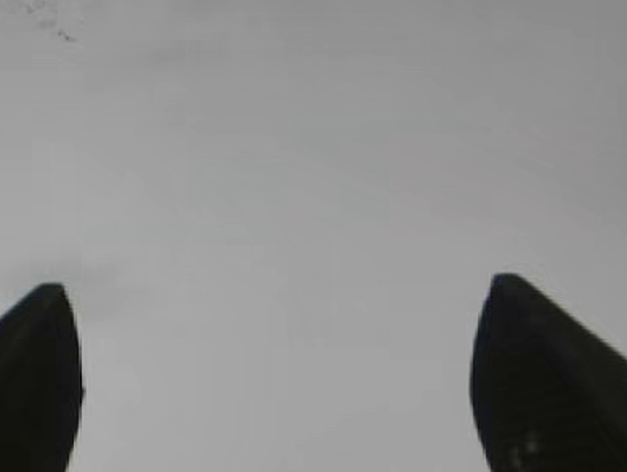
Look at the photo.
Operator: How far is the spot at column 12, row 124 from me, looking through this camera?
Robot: It's roughly 39.6 centimeters from the lens.
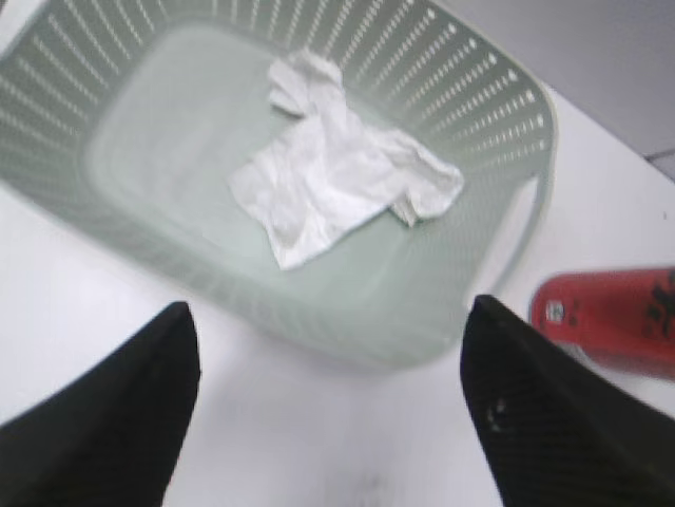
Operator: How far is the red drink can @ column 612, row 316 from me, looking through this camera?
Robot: It's roughly 23.8 centimeters from the lens.
